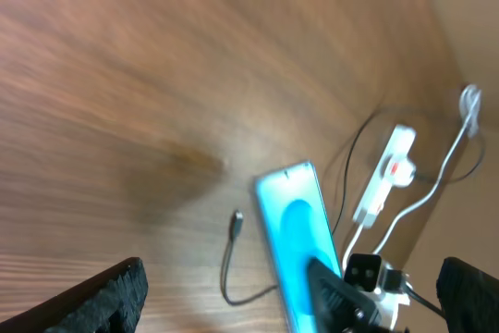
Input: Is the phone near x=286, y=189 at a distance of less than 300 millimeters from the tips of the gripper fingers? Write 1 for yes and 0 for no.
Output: 1
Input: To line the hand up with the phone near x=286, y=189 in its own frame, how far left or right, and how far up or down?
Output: 5 millimeters left, 44 millimeters down
